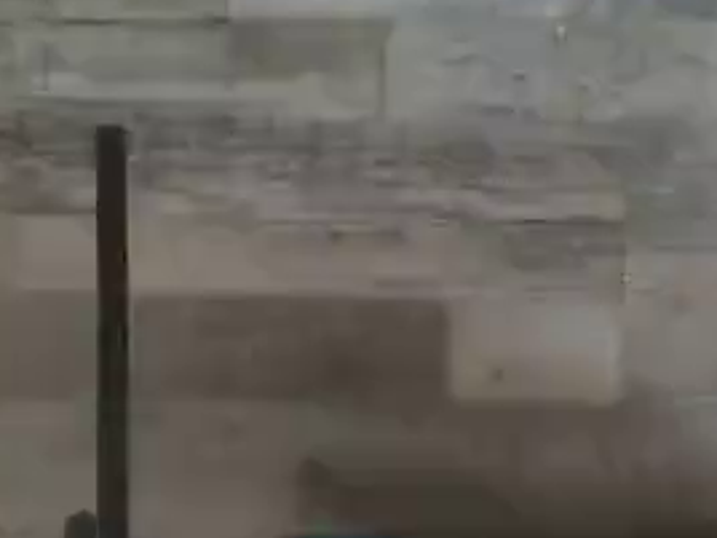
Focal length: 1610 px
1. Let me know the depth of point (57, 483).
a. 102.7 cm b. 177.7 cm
a
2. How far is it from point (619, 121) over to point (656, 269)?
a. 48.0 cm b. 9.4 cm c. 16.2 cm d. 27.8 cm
b
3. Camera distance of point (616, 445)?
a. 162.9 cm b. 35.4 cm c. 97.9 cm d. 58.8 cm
c
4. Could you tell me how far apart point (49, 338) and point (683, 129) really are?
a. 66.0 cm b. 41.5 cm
b
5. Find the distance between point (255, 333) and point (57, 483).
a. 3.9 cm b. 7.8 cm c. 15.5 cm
c
